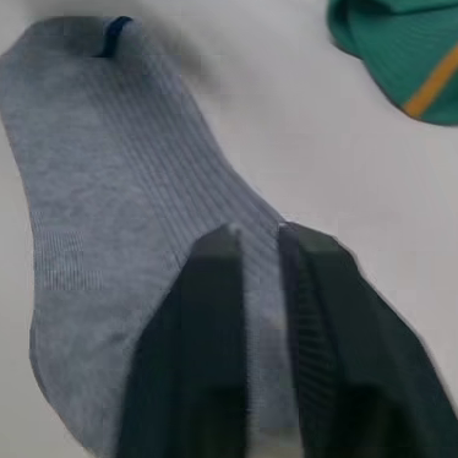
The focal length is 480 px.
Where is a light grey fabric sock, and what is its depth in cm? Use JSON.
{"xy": [129, 179], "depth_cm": 18.0}
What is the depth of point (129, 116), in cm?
20.1
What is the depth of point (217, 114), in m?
0.218
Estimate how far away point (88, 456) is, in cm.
13.2
